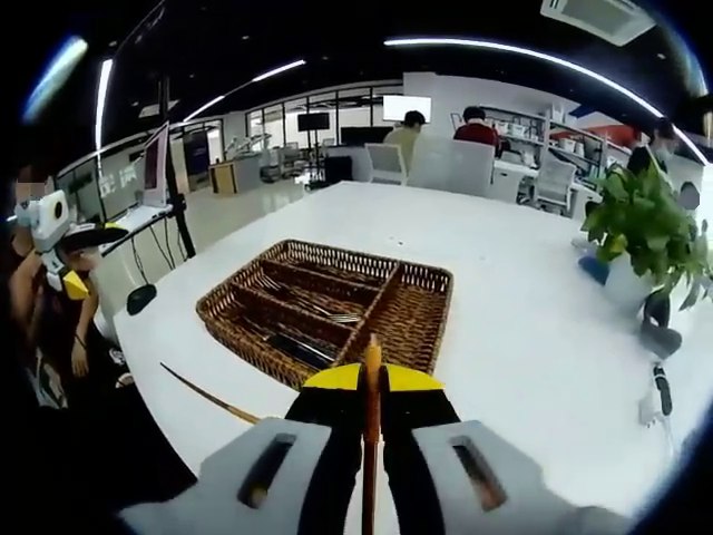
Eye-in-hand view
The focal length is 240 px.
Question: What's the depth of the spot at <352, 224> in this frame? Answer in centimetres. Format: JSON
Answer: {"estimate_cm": 67.8}

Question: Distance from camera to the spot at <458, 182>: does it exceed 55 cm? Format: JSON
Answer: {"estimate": true}

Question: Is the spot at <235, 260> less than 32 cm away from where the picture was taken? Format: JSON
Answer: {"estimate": false}

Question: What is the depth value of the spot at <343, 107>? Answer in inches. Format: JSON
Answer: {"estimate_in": 185.4}

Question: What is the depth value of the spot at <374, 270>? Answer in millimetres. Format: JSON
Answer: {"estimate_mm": 429}

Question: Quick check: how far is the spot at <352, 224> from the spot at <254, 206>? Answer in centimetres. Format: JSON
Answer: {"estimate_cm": 323.8}

